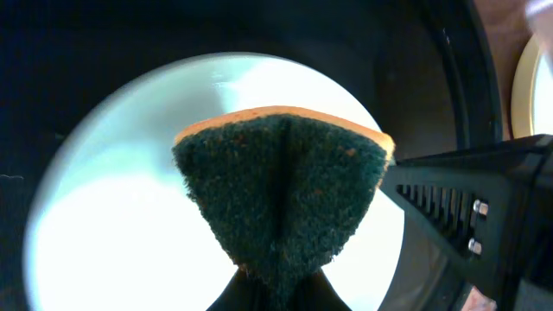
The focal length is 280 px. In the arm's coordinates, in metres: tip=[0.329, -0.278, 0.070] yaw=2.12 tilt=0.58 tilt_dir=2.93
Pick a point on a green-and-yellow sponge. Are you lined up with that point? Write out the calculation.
Green-and-yellow sponge: at (281, 194)
Going straight down, the gripper lands at: (226, 210)
Offset right in the image ≈ -0.009 m, ignoring height (the point only appears right of the landing spot because of the viewpoint)
Offset up in the image ≈ 0.025 m
Image right, in the arm's axes = (cos(yaw), sin(yaw)) = (cos(2.12), sin(2.12)) = (-0.522, 0.853)
Image up, in the arm's axes = (-sin(yaw), cos(yaw)) = (-0.853, -0.522)
Move = offset right · image right + offset up · image up = -0.009 · (-0.522, 0.853) + 0.025 · (-0.853, -0.522) = (-0.017, -0.021) m
Goal = tip + move = (0.329, -0.278) + (-0.017, -0.021) = (0.312, -0.299) m
Length of the move = √((-0.017)² + (-0.021)²) = 0.027 m
Lined up (within 0.02 m)? 0.027 ≥ 0.02, so no
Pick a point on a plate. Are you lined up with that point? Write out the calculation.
Plate: at (113, 217)
Going straight down, the gripper lands at: (226, 210)
Offset right in the image ≈ -0.056 m
Offset up in the image ≈ 0.001 m
Image right, in the arm's axes = (cos(yaw), sin(yaw)) = (cos(2.12), sin(2.12)) = (-0.522, 0.853)
Image up, in the arm's axes = (-sin(yaw), cos(yaw)) = (-0.853, -0.522)
Move = offset right · image right + offset up · image up = -0.056 · (-0.522, 0.853) + 0.001 · (-0.853, -0.522) = (0.028, -0.048) m
Goal = tip + move = (0.329, -0.278) + (0.028, -0.048) = (0.357, -0.326) m
Length of the move = √(0.028² + (-0.048)²) = 0.056 m
Lined up (within 0.02 m)? 0.056 ≥ 0.02, so no
